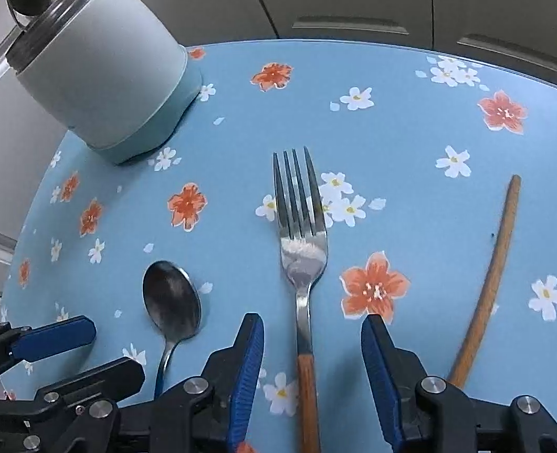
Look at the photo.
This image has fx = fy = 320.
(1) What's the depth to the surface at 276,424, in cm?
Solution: approximately 13.0 centimetres
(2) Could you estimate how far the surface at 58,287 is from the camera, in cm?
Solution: approximately 21.8 centimetres
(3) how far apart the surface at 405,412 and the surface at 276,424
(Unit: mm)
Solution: approximately 86 millimetres
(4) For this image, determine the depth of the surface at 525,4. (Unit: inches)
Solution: approximately 16.0 inches
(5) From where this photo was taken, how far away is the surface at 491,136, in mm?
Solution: approximately 139 millimetres
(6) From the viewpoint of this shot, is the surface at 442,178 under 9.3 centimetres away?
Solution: nope
